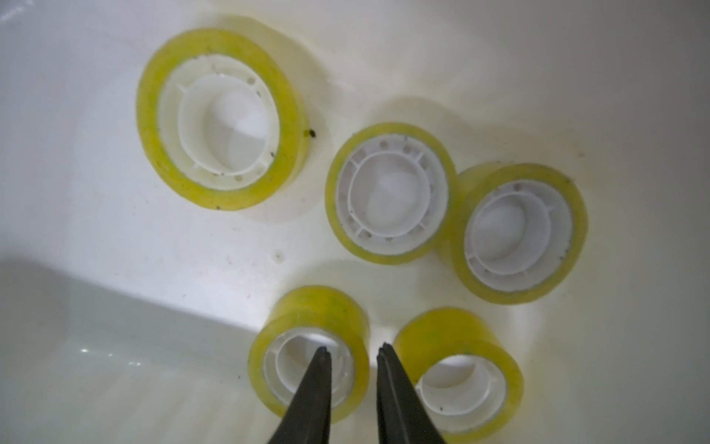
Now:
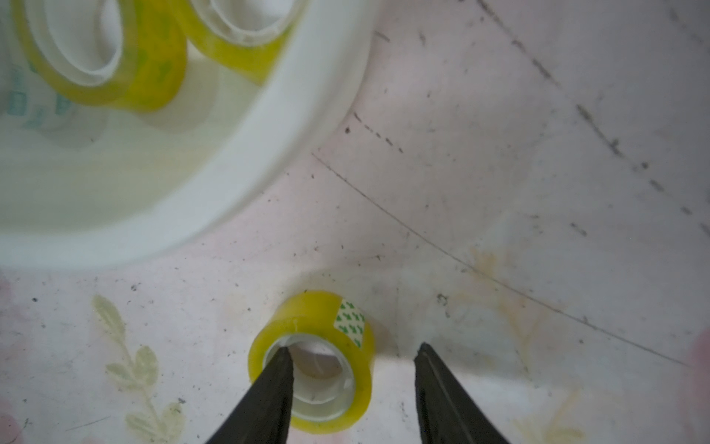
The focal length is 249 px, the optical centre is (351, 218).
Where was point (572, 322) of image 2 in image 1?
out of view
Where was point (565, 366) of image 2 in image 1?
out of view
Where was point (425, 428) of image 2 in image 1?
on the gripper
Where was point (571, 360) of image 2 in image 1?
out of view
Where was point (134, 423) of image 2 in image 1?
out of view
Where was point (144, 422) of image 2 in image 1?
out of view
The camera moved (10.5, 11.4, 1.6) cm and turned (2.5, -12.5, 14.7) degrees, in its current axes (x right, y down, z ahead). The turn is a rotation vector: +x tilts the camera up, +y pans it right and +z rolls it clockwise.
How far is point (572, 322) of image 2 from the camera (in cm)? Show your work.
Match in image 1: out of view, so can't triangulate
Depth by eye ≈ 9.1 cm
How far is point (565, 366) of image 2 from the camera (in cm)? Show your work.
Match in image 1: out of view, so can't triangulate
Depth by eye ≈ 9.5 cm
